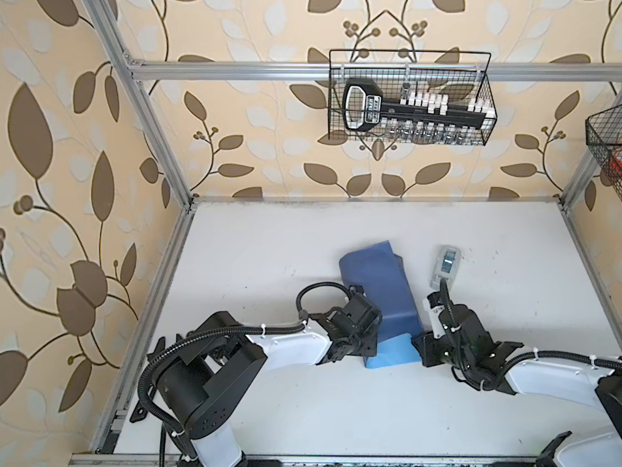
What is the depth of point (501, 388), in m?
0.66
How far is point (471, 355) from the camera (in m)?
0.70
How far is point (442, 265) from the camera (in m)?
1.03
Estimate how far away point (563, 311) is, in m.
0.99
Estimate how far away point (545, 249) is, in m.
1.11
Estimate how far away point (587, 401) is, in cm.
51.9
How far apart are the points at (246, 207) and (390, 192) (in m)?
0.45
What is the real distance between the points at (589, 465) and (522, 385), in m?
0.14
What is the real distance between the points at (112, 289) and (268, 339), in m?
0.59
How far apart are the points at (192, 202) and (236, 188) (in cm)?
14.8
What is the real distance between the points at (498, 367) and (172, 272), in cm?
85.7
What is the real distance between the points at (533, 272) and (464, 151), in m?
0.38
